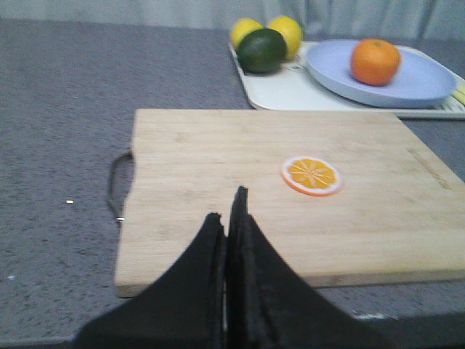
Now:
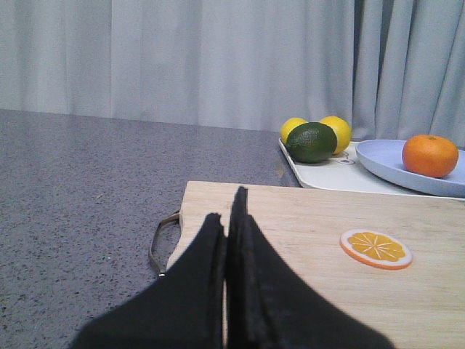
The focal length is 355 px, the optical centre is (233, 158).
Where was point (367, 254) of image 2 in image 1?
[303, 183]
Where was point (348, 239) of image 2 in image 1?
[288, 168]
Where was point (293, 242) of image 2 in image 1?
[239, 175]
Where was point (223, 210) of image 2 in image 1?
[175, 144]
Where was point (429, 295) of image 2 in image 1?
[349, 218]
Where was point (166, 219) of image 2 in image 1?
[119, 155]
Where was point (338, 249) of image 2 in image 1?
[279, 179]
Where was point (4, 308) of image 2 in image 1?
out of view
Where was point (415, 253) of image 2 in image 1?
[345, 177]
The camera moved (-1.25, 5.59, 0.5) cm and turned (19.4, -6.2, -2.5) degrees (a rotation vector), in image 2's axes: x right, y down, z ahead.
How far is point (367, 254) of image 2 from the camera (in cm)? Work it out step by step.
Match in image 1: (303, 183)
Lens distortion: small
With the camera's turn undone = (303, 183) rotated by (-19.4, 6.2, 2.5) degrees = (348, 319)
Shift in y = 319 - 254 = 65 px
Pixels from centre = 319 - 158 = 161 px
Depth = (focal length · move down - pixels from centre · move ahead) / shift = (355 · 5.59 - 161 · 0.5) / 65 = (1984.45 - 80.5) / 65 = 1903.95 / 65 = 29.3 cm
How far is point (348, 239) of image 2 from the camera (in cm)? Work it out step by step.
Match in image 1: (288, 168)
Lens distortion: small
With the camera's turn undone = (288, 168) rotated by (-19.4, 6.2, 2.5) degrees = (331, 300)
Shift in y = 300 - 239 = 61 px
Pixels from centre = 300 - 158 = 142 px
Depth = (focal length · move down - pixels from centre · move ahead) / shift = (355 · 5.59 - 142 · 0.5) / 61 = (1984.45 - 71) / 61 = 1913.45 / 61 = 31.4 cm
